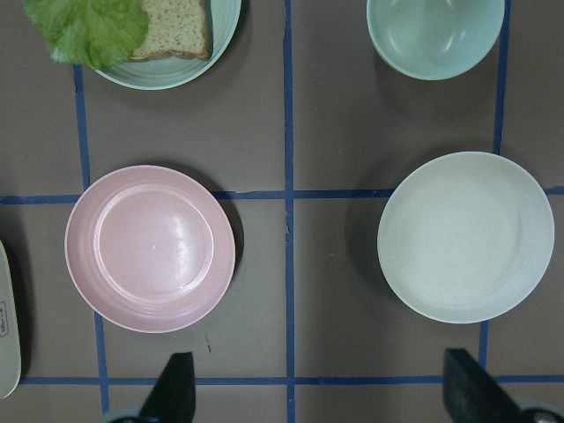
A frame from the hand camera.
Q1. Tell me if the spot at pixel 357,58 is nearer to the camera than 20 cm. Return a boolean.
A1. False

Q2. Depth estimate for the spot at pixel 248,357, please. Use a full sentence.
A2. The z-distance from the camera to the spot at pixel 248,357 is 51.9 cm.

Q3. From where this photo was taken, how far away is the spot at pixel 56,387? Use a full sentence.
A3. Measured from the camera, the spot at pixel 56,387 is 53.1 cm away.

Q4. What depth does the camera see the spot at pixel 471,350 at? Use a full sentence.
A4. From the viewpoint of this photo, the spot at pixel 471,350 is 51.2 cm away.

Q5. what depth is the spot at pixel 25,77 at
Use a full sentence.
A5. Measured from the camera, the spot at pixel 25,77 is 47.1 cm away.

Q6. Given 100 cm, is the spot at pixel 416,173 nearer the camera than that? Return a boolean.
A6. True

Q7. Tell me how far it is between the spot at pixel 416,173 and the spot at pixel 357,58. Use a full sentence.
A7. The Euclidean distance from the spot at pixel 416,173 to the spot at pixel 357,58 measures 14.5 cm.

